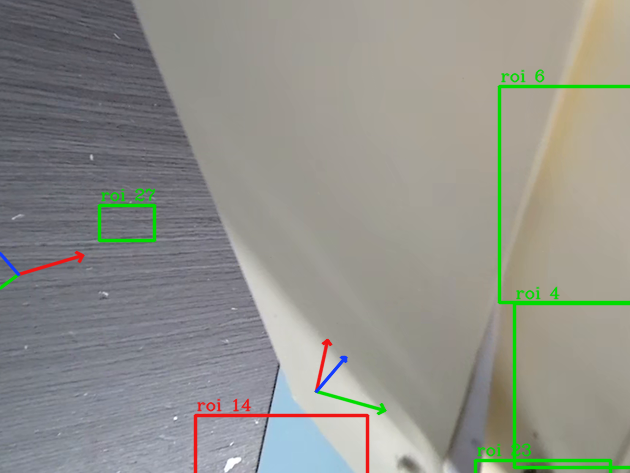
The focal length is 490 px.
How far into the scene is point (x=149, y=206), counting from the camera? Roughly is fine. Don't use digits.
three hundred twenty-seven millimetres
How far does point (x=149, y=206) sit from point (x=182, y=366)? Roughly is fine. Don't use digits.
ninety-three millimetres
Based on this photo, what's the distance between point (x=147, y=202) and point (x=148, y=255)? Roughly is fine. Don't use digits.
twenty-nine millimetres
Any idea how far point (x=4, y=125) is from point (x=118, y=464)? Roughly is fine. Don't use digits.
one hundred eighty-two millimetres
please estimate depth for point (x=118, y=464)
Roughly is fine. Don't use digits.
three hundred thirty-four millimetres
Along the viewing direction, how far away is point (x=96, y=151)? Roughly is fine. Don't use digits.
three hundred fourteen millimetres
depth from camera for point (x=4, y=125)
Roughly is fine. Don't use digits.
three hundred millimetres
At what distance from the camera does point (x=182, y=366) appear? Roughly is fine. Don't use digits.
three hundred forty-one millimetres
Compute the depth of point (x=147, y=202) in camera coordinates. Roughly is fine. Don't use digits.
three hundred twenty-five millimetres
